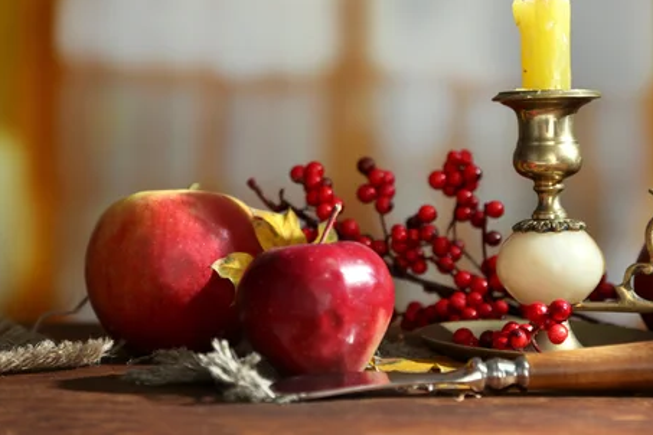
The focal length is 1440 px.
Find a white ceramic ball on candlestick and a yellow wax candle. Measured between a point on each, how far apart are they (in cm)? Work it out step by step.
White ceramic ball on candlestick: pixel (549, 265), depth ≈ 66.2 cm
Yellow wax candle: pixel (544, 35), depth ≈ 66.9 cm
Difference across the image ≈ 10.7 cm
Depth difference = 66.9 - 66.2 = 0.7 cm
Total distance = sqrt(difference across the image^2 + depth difference^2) = sqrt(10.7^2 + 0.7^2) = 10.7 cm
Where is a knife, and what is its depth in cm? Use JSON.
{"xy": [544, 372], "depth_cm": 60.5}
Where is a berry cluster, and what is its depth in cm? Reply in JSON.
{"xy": [415, 236], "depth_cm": 74.0}
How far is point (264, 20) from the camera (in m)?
0.90
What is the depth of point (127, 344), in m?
0.71
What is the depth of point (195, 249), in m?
0.69
